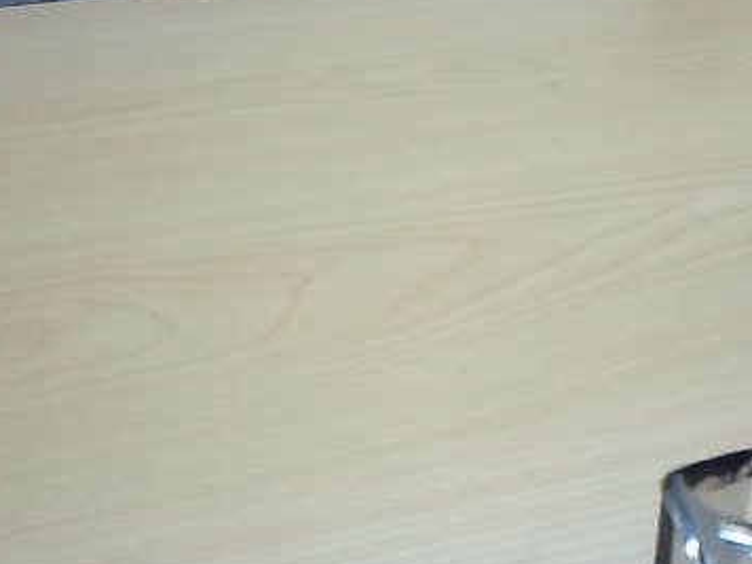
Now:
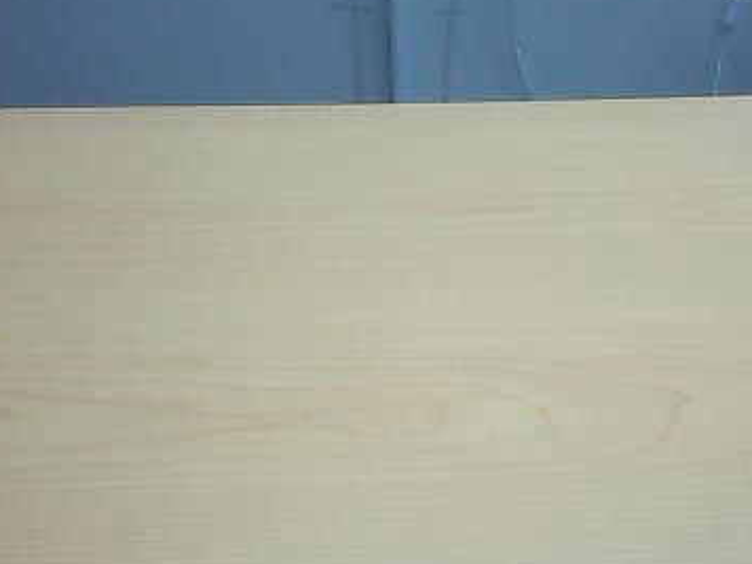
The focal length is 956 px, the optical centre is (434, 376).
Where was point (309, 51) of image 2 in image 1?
out of view
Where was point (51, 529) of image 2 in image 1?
out of view
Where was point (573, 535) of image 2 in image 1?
[185, 437]
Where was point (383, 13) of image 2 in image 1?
out of view
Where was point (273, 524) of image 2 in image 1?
out of view
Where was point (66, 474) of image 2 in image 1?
out of view
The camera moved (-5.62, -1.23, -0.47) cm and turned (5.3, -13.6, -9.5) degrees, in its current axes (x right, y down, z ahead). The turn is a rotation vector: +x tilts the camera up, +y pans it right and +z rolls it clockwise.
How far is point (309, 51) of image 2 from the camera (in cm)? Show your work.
In image 1: out of view, so can't triangulate
Depth: about 184.3 cm
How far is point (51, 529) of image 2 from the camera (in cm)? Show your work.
In image 1: out of view, so can't triangulate
Depth: about 32.4 cm
